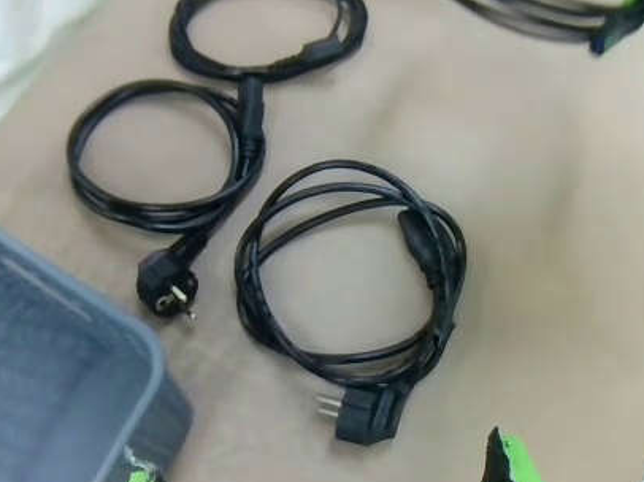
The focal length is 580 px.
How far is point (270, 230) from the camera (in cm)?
40.5
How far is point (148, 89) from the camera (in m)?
0.433
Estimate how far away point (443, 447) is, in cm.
36.5
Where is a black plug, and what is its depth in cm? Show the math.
Position in the image: (367, 414)
Edge pixels: (364, 388), (368, 445)
Size in the image = sqrt((368 - 364)^2 + (445 - 388)^2) = 57 px
Actual size ≈ 3.4 cm
Depth = focal length * actual size / size in the image = 580 * 3.4 / 57 = 34.6 cm
